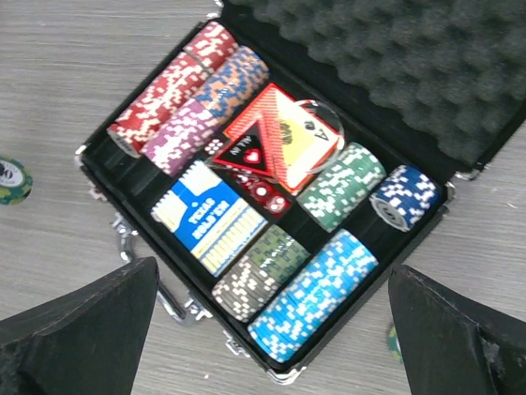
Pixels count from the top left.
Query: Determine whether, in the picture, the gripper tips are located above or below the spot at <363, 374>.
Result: above
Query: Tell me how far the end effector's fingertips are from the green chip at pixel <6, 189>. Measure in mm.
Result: 247 millimeters
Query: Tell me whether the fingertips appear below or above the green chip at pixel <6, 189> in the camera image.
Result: below
